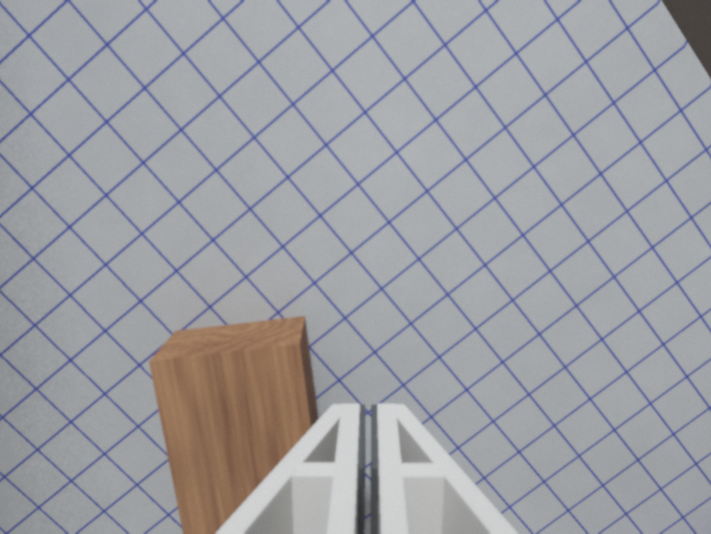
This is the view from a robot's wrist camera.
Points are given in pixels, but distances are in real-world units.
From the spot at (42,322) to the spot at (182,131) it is 5.1cm.
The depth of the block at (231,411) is 11.1cm.
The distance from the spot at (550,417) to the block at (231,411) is 7.3cm.
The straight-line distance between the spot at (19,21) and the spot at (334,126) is 6.3cm.
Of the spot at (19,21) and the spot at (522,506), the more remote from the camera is the spot at (522,506).
